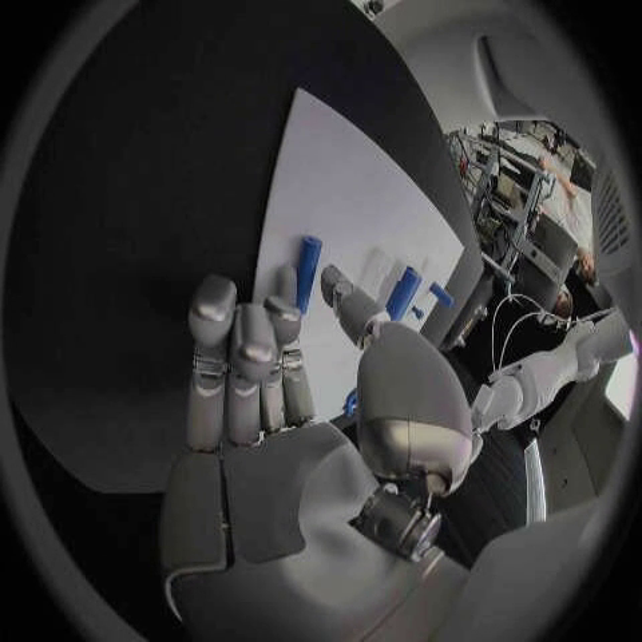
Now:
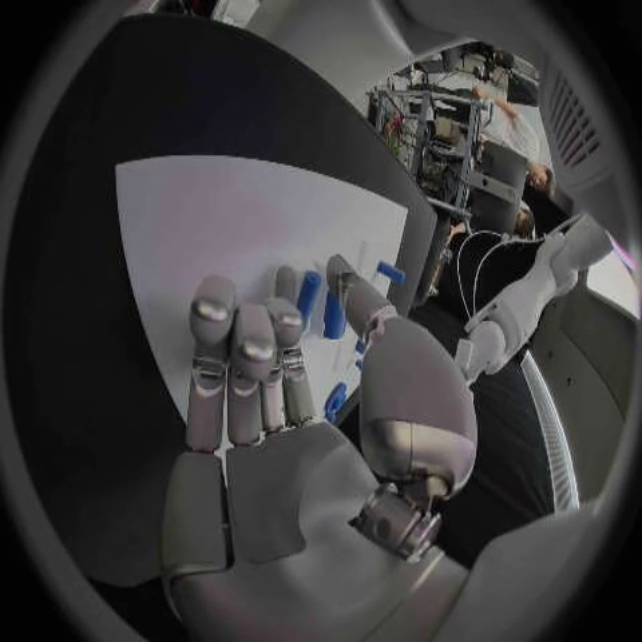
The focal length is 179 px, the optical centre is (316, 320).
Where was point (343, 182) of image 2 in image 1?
[426, 197]
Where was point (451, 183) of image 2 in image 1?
[501, 243]
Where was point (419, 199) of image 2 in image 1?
[474, 243]
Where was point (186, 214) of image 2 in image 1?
[325, 155]
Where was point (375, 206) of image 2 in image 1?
[441, 230]
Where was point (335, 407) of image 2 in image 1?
[356, 402]
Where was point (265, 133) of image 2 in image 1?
[389, 131]
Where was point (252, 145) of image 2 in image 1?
[379, 134]
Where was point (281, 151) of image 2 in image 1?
[395, 151]
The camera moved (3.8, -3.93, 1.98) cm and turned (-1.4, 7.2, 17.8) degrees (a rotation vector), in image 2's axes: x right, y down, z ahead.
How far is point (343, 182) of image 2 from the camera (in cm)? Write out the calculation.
In image 1: (426, 197)
Lens distortion: too large to triangulate
Depth ≈ 15.4 cm
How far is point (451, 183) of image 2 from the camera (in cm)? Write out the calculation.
In image 1: (501, 243)
Lens distortion: too large to triangulate
Depth ≈ 113.9 cm
